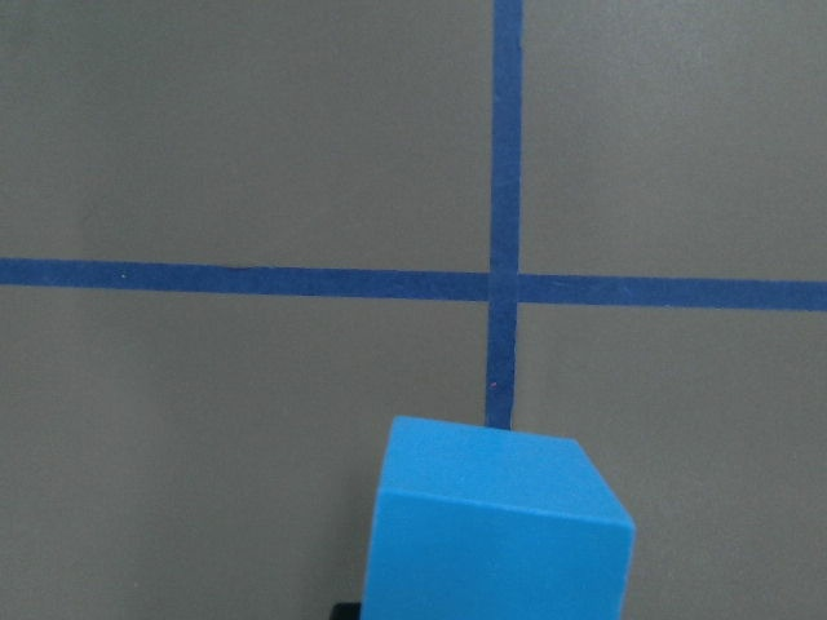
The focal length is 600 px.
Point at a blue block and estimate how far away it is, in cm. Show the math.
Location: (500, 523)
Edges: (374, 517), (631, 549)
Size in pixels = √((631 - 374)² + (549 - 517)²) = 259 px
True size ≈ 5.1 cm
Depth = focal length · true size / size in pixels = 600 · 5.1 / 259 = 11.8 cm
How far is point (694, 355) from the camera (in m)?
0.203
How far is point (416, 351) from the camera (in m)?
0.210
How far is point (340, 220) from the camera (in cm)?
21.0
